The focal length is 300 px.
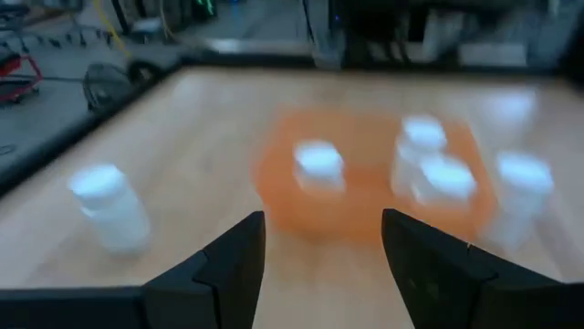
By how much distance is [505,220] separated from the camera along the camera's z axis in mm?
235

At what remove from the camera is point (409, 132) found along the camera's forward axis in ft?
0.851

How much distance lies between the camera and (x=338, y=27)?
0.554 meters

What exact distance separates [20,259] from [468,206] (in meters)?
0.373

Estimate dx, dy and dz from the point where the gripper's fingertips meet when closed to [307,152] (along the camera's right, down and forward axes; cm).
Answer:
(0.1, -3.2, 14.0)

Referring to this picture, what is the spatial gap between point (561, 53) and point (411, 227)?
24.17 inches

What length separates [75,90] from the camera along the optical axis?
264.3 centimetres

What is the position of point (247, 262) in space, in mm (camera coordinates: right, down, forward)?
(-12, 25, 79)

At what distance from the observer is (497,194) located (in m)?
0.225

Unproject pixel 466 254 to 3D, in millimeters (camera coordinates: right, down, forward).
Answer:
(40, 20, 69)

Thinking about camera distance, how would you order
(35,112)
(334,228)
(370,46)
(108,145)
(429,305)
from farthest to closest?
(35,112) > (370,46) > (108,145) > (334,228) > (429,305)

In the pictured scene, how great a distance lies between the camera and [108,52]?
3.412m

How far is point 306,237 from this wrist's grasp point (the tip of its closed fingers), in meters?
0.162

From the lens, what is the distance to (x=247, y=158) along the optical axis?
1.191 feet

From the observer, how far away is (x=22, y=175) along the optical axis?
341 mm

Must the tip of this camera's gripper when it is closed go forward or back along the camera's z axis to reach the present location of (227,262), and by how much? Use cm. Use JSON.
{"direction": "back", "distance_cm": 4.2}

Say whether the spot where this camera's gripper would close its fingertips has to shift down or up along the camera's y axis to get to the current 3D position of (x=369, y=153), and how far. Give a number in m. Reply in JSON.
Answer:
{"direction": "up", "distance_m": 0.034}

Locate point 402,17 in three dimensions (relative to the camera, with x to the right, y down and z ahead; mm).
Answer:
(200, -276, 543)

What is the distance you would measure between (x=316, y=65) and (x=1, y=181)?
0.494 metres

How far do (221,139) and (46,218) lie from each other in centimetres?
20.4

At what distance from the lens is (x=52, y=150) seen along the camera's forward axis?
0.376 m

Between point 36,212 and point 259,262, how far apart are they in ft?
1.086

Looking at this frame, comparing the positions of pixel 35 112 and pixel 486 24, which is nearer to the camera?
pixel 486 24

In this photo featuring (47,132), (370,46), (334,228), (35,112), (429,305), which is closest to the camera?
(429,305)

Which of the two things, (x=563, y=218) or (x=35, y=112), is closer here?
(x=563, y=218)

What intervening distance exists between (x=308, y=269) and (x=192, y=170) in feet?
0.617

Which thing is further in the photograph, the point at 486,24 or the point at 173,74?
the point at 173,74
